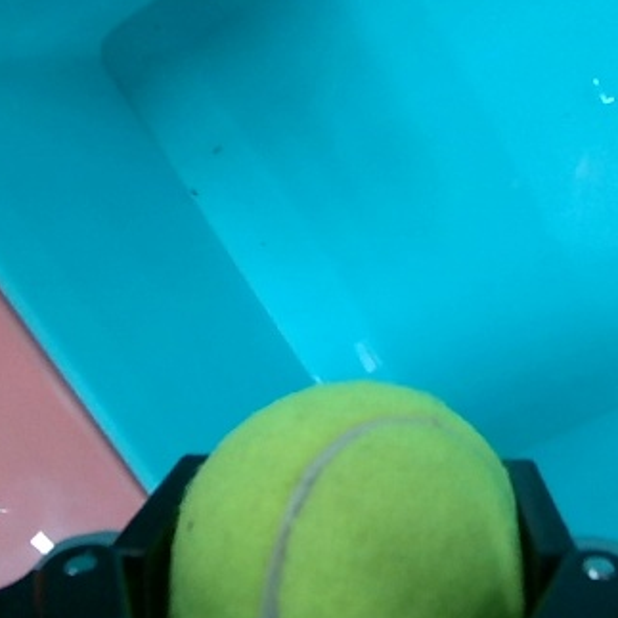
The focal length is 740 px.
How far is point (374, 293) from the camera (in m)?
0.28
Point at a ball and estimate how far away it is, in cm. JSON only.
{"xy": [347, 527], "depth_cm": 11.3}
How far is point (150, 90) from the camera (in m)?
0.27
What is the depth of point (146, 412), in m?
0.20
